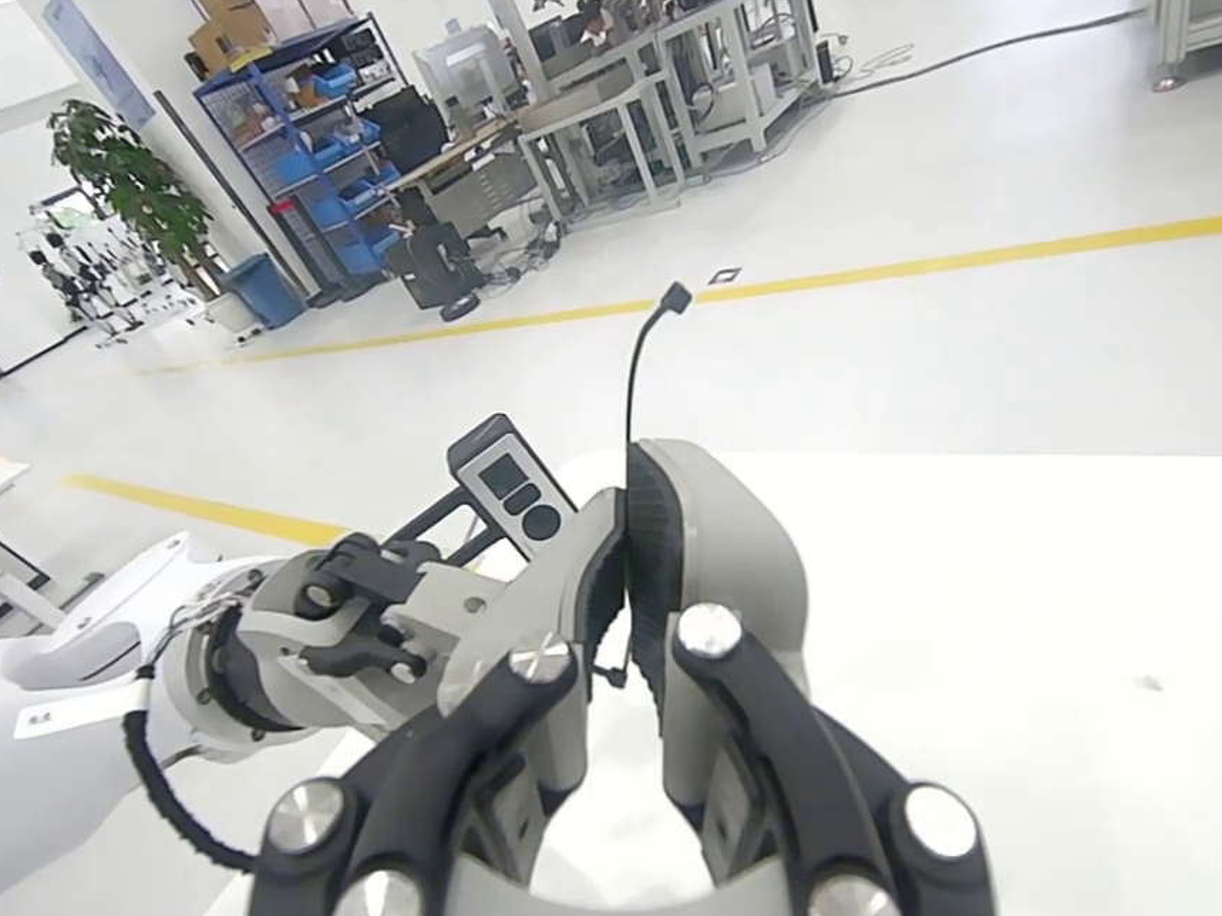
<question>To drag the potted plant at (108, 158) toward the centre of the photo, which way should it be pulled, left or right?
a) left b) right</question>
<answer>b)</answer>
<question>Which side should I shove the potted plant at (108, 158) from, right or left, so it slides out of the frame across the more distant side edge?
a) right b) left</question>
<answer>b)</answer>
